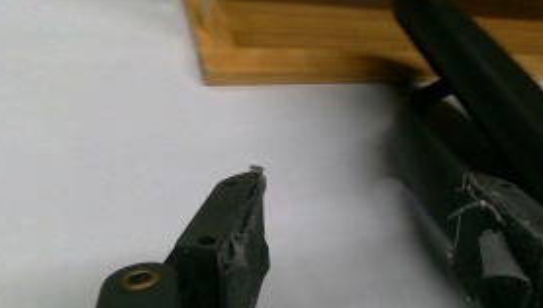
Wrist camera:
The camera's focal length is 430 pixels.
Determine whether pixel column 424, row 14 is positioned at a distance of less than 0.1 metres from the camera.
Nope.
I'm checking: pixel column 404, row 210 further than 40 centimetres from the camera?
Nope.
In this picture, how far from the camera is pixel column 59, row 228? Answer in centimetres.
Approximately 16.6 centimetres.
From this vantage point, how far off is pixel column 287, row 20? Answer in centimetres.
Approximately 28.5 centimetres.
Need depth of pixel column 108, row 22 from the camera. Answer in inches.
Approximately 10.1 inches.
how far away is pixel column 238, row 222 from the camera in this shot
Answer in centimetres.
Approximately 8.5 centimetres.
